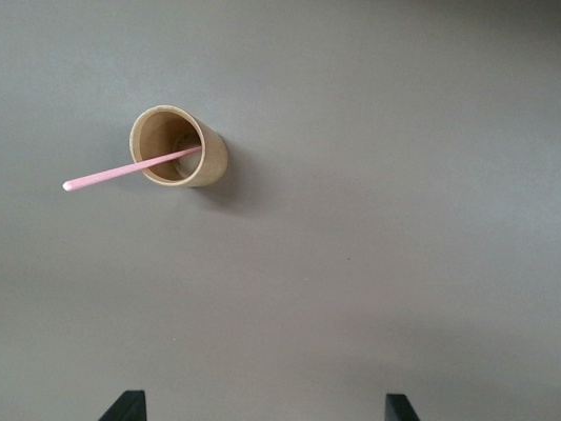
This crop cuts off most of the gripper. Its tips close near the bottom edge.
1. Find the gripper displacement, left-right and up-down in the camera view, that aligns it with the tan-orange cup near (165, 128). Answer in millimeters.
Jog 141 millimetres left and 170 millimetres up.
2. Find the gripper displacement, left-right and up-down in the camera view, that aligns it with the pink chopstick near (91, 179). Answer in millimeters.
Jog 176 millimetres left and 104 millimetres up.
3. Measured only along the gripper's pointing direction, how far away from the fingertips is the tan-orange cup near (165, 128) in millimeters?
I'd say 342 millimetres.
